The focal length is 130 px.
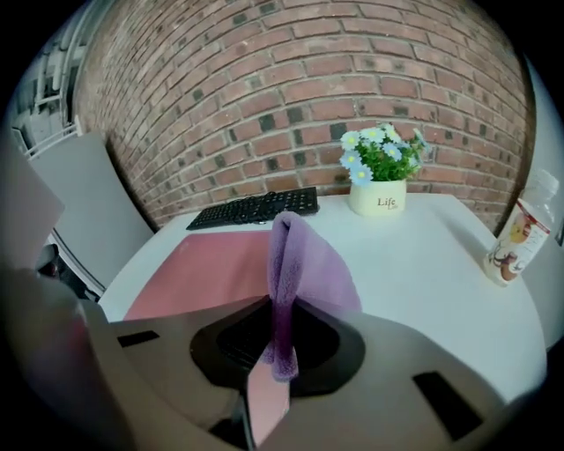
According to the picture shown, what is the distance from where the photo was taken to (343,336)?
0.05 meters

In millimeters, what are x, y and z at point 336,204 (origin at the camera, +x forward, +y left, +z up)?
(323, -139, 63)

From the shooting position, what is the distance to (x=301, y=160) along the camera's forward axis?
0.35 meters

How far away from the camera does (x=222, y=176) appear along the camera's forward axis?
43.4 cm

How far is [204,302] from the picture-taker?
7.32 inches

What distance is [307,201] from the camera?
0.32 metres

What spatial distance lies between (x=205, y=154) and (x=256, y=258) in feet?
1.34

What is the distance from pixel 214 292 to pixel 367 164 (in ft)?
1.11

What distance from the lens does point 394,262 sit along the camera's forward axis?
0.16 metres

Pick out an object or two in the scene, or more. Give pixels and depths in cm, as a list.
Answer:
- flower pot (378, 200): 22.3 cm

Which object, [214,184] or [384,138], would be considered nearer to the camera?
[384,138]

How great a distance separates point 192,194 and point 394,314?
712mm

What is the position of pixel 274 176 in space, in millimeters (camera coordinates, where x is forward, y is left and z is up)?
(400, 23, 166)

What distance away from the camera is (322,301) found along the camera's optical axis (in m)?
0.09

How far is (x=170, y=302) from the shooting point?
0.19 m

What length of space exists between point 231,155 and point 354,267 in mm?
447

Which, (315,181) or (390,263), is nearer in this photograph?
(390,263)

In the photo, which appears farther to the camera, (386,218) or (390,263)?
(386,218)
